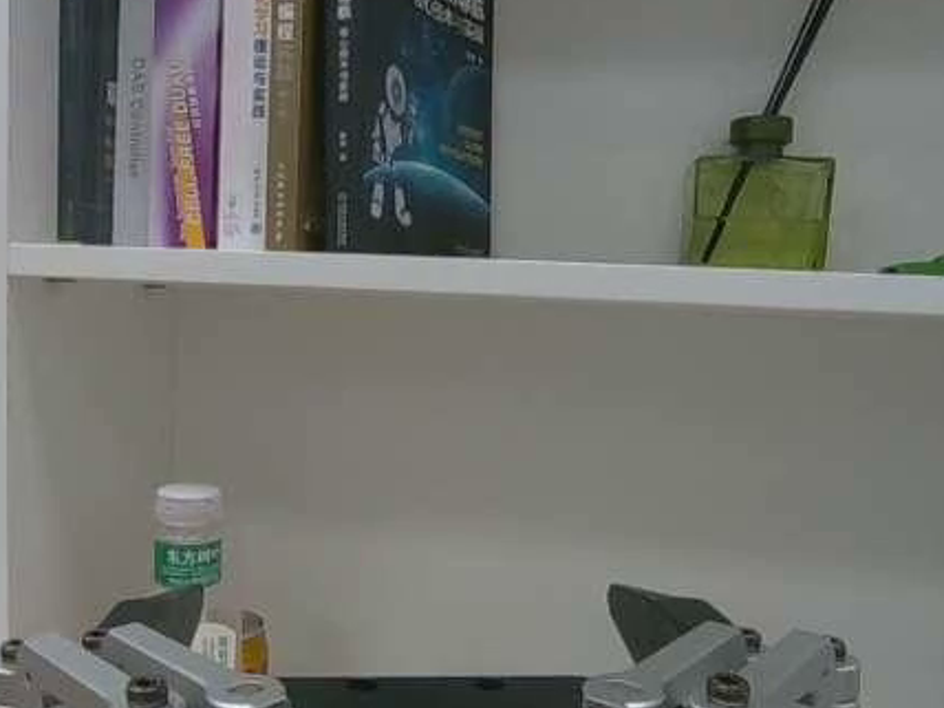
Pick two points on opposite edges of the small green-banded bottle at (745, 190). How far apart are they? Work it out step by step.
True span: about 8.7 cm
Edge pixels: (696, 186), (830, 198)
Span in pixels = sqrt((830 - 696)^2 + (198 - 186)^2) = 135 px
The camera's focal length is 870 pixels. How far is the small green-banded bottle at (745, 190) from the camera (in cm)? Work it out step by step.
Distance from the camera = focal length * true span / span in pixels = 870 * 8.7 / 135 = 56.1 cm
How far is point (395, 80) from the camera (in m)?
0.529
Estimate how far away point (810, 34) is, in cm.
59.1
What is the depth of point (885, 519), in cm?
63.5
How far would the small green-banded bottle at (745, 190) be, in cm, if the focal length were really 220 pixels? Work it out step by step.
Distance from the camera = focal length * true span / span in pixels = 220 * 8.7 / 135 = 14.2 cm
